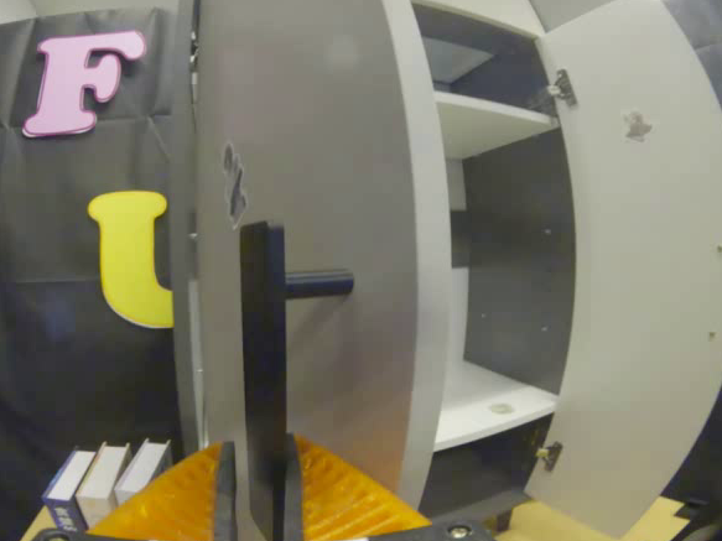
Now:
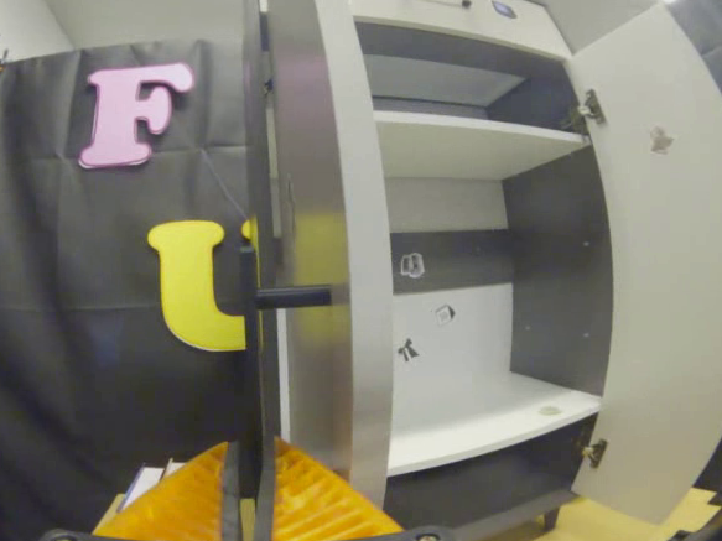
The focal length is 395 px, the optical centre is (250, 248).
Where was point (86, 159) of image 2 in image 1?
[30, 127]
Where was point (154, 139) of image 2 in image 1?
[99, 107]
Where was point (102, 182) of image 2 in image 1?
[44, 151]
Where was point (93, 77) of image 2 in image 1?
[43, 45]
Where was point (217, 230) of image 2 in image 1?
[159, 201]
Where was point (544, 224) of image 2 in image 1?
[503, 208]
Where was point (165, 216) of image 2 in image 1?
[107, 185]
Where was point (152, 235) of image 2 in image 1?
[93, 206]
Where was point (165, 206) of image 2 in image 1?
[107, 175]
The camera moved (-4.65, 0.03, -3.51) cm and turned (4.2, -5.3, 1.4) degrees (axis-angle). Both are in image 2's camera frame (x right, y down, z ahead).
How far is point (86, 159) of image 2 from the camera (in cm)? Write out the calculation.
Match in image 1: (30, 127)
Lens distortion: too large to triangulate
Depth: about 91.2 cm
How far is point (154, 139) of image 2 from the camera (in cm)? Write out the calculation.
Match in image 1: (99, 107)
Lens distortion: too large to triangulate
Depth: about 92.4 cm
